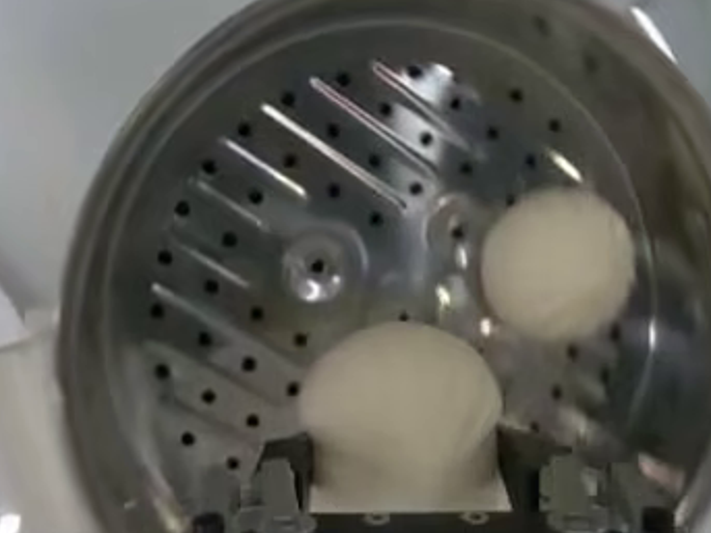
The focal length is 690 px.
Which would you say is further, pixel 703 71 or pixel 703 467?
pixel 703 71

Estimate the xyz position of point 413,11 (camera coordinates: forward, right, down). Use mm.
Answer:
(313, 27, -115)

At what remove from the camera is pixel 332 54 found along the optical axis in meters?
0.321

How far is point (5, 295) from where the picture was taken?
41.6cm

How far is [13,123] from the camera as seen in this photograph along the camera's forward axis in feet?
1.422

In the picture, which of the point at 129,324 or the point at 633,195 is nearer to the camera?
the point at 129,324

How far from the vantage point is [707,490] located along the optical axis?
30.4 centimetres

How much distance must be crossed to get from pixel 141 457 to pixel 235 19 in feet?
0.634

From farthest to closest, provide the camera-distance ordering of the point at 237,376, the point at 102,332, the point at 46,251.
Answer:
the point at 46,251 > the point at 237,376 > the point at 102,332

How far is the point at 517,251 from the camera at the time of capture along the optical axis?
0.319m

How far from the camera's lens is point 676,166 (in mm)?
312

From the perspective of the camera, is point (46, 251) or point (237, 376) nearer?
point (237, 376)

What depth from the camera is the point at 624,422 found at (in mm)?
363

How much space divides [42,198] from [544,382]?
326 mm

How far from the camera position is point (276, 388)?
1.083 ft

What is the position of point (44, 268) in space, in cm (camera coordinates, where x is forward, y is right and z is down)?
(44.2, -19.8, 0.2)

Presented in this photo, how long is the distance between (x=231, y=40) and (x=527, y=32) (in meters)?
0.140

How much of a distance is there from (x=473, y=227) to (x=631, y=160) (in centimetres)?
8.5

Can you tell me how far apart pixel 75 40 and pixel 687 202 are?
37.0 centimetres

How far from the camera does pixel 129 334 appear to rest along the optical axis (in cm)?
31.5

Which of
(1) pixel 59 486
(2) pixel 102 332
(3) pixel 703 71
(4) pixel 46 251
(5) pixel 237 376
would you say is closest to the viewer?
(1) pixel 59 486

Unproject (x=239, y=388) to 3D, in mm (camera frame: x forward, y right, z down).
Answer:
(327, -55, 59)

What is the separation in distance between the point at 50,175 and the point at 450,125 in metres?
0.261
